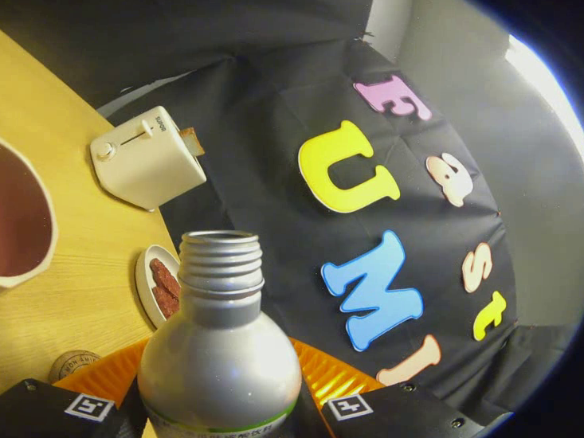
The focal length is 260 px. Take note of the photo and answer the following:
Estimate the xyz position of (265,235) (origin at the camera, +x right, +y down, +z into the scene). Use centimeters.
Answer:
(-7.0, 5.0, 70.3)

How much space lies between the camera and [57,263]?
161 mm

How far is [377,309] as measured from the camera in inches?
28.27

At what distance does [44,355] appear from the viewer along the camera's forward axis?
90 millimetres

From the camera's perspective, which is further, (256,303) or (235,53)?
(235,53)

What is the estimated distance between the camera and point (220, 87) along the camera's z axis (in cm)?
82.1

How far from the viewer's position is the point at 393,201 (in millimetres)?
806

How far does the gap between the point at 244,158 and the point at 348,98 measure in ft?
1.690

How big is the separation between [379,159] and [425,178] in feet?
0.681

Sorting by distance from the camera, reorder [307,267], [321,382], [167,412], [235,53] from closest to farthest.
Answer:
[167,412]
[321,382]
[307,267]
[235,53]

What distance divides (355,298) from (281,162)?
0.500 meters

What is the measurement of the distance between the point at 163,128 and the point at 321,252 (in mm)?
534

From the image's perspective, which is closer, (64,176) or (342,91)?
(64,176)

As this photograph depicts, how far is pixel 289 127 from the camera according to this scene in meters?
0.804

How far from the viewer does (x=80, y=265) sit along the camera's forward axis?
194mm

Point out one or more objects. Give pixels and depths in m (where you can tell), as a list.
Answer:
- small plate (155,279)
- white toaster (146,156): 0.345 m
- silver bottle (219,371): 0.069 m
- small round wooden disc (74,363): 0.111 m

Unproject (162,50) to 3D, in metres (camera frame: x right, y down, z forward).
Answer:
(-0.406, -0.744, 0.688)

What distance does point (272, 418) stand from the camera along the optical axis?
0.070m
